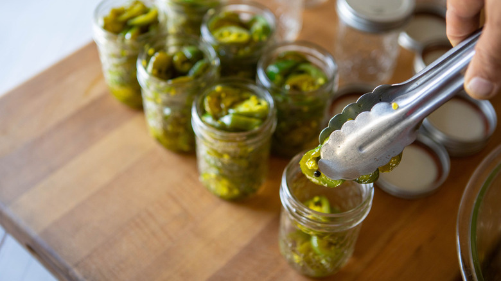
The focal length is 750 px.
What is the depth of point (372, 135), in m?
0.488
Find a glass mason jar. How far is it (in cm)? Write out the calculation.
Pixel: (319, 226)
Endpoints: (301, 153), (316, 276)
Span in the image = sqrt((316 - 301)^2 + (276 - 153)^2) = 124 px
True span ≈ 9.7 cm
Depth = focal length * true span / span in the image = 750 * 9.7 / 124 = 58.7 cm
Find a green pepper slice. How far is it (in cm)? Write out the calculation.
Pixel: (239, 122)
Endpoints: (219, 120), (261, 124)
Span in the image = sqrt((261 - 219)^2 + (124 - 120)^2) = 42 px
True span ≈ 3.3 cm
Depth = focal length * true span / span in the image = 750 * 3.3 / 42 = 58.9 cm
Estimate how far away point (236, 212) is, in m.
0.649
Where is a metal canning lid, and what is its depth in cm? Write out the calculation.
Pixel: (417, 170)
Endpoints: (387, 192), (444, 149)
Span in the image = sqrt((444 - 387)^2 + (192 - 149)^2) = 71 px
True span ≈ 6.5 cm
Depth = focal length * true span / span in the image = 750 * 6.5 / 71 = 68.7 cm
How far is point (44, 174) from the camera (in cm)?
66.5
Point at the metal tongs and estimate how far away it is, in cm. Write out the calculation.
Pixel: (390, 116)
Endpoints: (321, 171), (480, 33)
Span in the image = sqrt((480 - 321)^2 + (171 - 33)^2) = 211 px
True span ≈ 13.7 cm
Depth = focal length * true span / span in the image = 750 * 13.7 / 211 = 48.7 cm
